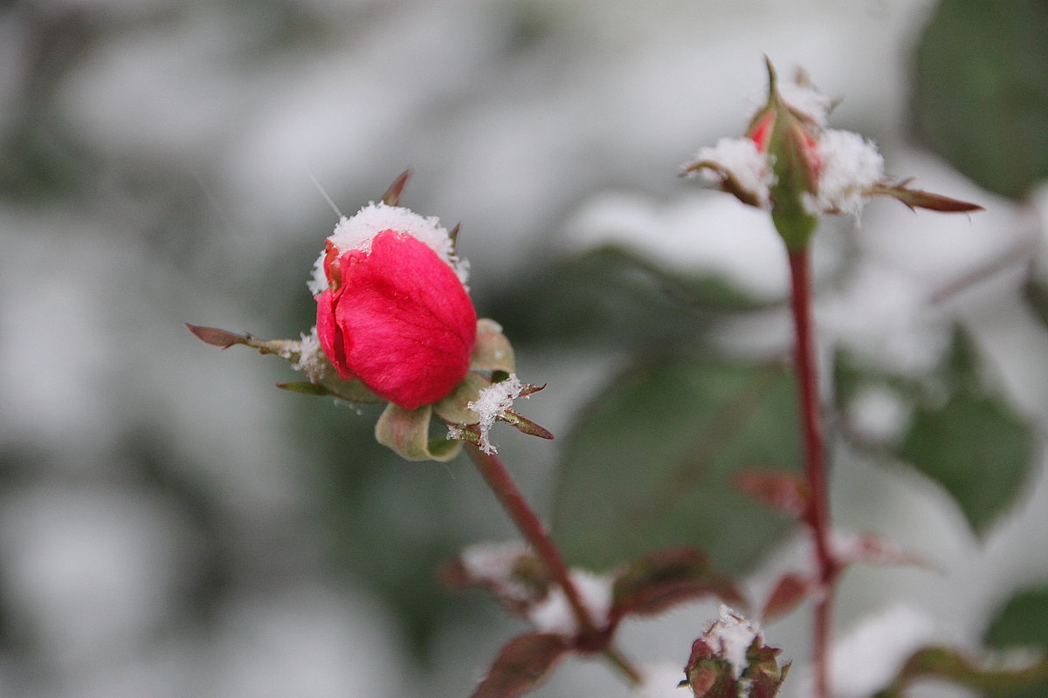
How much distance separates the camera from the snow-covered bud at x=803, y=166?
19.3 cm.
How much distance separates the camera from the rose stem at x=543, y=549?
20.8 cm.
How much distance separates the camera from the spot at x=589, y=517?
27.4 cm.
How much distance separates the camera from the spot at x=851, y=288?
30.7 cm.
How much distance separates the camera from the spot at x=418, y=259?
18.3 cm.
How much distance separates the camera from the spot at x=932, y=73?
30.7 cm.
